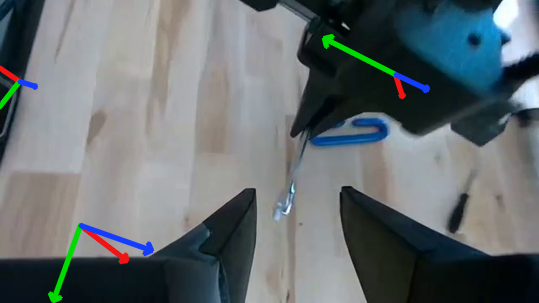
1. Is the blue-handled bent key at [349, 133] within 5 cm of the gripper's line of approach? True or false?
false
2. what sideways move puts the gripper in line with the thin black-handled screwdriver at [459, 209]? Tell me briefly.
Around 21 cm to the right.
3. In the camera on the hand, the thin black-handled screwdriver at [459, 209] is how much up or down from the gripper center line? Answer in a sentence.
Nudge it 12 cm down.
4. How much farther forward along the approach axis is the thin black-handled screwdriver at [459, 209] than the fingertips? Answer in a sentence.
I'd say 18 cm.
